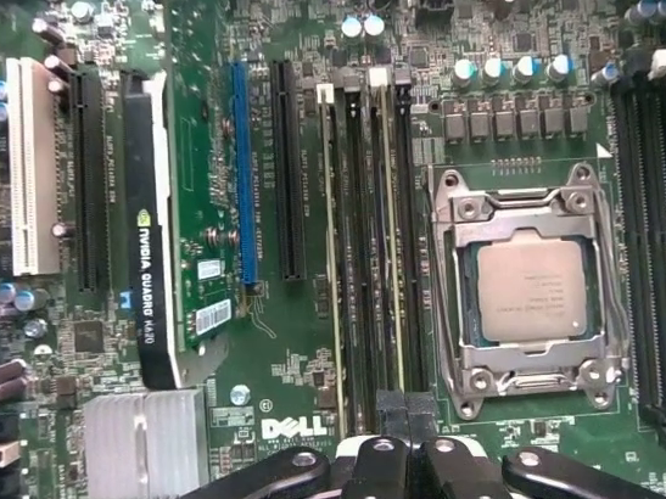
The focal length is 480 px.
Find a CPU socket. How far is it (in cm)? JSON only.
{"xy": [532, 282], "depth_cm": 19.5}
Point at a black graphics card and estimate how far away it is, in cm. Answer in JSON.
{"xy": [151, 233], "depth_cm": 13.1}
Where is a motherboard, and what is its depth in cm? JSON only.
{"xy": [292, 387], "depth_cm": 19.9}
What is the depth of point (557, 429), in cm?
19.9
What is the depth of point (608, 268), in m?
0.200
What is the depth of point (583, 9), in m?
0.207
